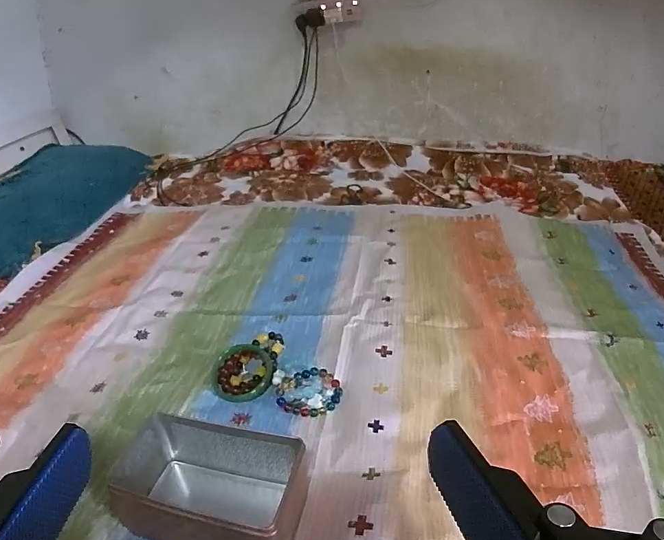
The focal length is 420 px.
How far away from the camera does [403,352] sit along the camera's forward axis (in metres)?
0.492

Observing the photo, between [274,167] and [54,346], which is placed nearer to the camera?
[54,346]

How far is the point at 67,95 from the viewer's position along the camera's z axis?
116.0 cm

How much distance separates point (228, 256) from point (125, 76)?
0.839m

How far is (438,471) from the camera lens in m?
0.107

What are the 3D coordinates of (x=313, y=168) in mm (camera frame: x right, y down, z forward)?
(-43, -264, 1087)

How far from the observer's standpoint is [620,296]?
1.957ft

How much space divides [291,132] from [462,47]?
0.531m

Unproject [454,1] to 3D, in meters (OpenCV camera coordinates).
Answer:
(0.338, -0.693, 0.901)

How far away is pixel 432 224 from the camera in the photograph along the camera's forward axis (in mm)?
821

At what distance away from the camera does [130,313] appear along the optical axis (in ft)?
1.913

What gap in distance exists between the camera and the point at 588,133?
3.247ft

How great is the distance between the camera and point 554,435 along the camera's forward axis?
372mm

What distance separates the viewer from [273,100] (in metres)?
1.109

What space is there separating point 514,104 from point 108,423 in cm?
114.1

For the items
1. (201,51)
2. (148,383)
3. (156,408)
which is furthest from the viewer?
(201,51)

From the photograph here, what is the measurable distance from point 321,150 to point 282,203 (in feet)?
0.897

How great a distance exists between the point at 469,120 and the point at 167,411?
1011 mm

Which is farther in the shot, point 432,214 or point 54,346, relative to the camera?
point 432,214

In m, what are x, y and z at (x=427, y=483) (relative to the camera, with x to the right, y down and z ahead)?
(0.090, 0.184, 0.332)

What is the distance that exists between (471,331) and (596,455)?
9.10 inches

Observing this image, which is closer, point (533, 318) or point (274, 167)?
point (533, 318)

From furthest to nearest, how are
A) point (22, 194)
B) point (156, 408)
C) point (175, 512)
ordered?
point (22, 194) → point (156, 408) → point (175, 512)
